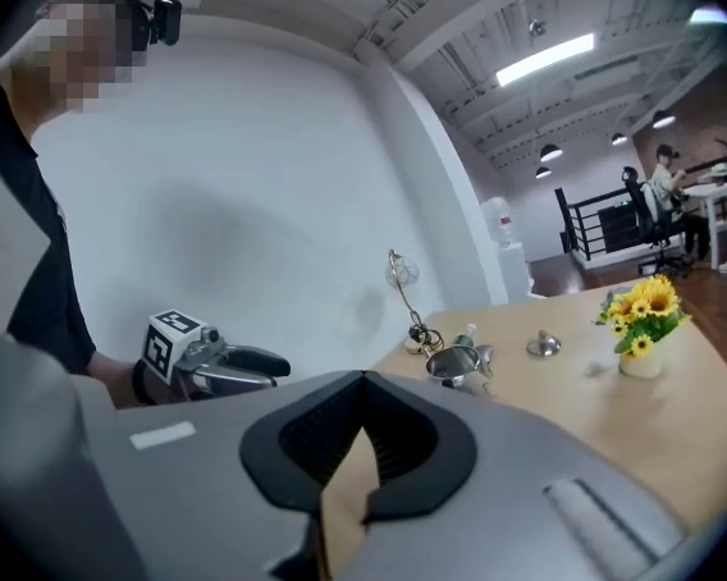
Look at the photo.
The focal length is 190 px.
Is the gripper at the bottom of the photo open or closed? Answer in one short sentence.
The gripper is open.
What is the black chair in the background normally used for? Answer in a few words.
Sitting on
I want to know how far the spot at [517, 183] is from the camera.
Somewhere near 387.4 cm.
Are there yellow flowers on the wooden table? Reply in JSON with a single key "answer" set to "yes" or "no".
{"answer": "yes"}
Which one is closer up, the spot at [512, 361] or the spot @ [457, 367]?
It looks like the spot @ [457, 367] is nearer.
